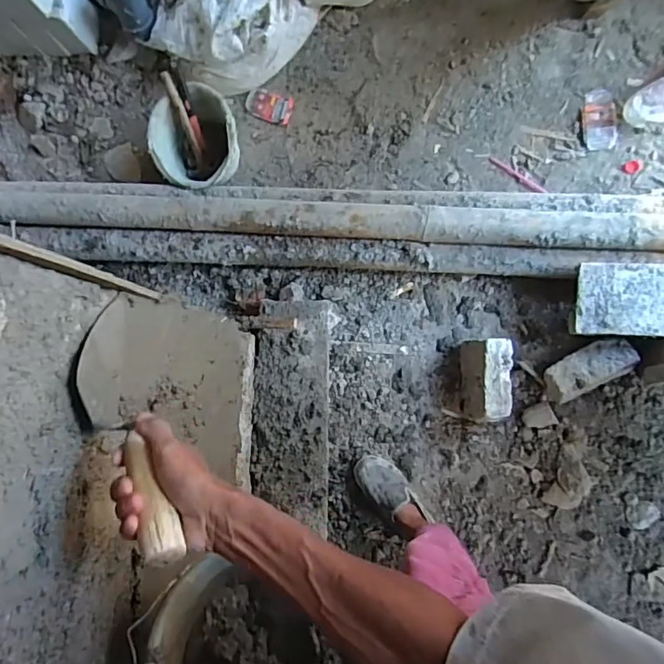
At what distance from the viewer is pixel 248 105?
1425mm

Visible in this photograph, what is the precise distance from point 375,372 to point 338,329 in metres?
0.148

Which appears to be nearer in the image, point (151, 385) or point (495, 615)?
point (495, 615)

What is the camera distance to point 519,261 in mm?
1229

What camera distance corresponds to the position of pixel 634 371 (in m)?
1.242

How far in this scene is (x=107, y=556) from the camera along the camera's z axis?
55.5cm

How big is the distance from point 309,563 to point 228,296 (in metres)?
1.052

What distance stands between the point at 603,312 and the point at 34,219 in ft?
4.530

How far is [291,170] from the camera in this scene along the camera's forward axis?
1.430 m

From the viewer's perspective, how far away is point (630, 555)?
131.6 cm

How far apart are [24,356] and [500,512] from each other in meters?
1.227

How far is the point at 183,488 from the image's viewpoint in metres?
0.408

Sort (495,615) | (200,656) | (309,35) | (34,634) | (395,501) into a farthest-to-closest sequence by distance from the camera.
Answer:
(309,35) → (395,501) → (200,656) → (34,634) → (495,615)

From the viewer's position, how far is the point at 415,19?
1401 mm

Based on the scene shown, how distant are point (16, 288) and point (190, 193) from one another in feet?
2.976

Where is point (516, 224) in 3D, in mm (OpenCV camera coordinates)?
(412, -242, 1155)

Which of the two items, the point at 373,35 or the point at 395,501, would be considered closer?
the point at 395,501

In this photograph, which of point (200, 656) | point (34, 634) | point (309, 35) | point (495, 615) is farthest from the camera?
point (309, 35)

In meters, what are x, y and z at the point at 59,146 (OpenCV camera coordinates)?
(-0.812, -0.549, 1.464)

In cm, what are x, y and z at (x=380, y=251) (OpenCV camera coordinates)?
(11.4, -19.6, 124.2)

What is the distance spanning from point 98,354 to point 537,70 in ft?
4.521

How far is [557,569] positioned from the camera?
1304mm
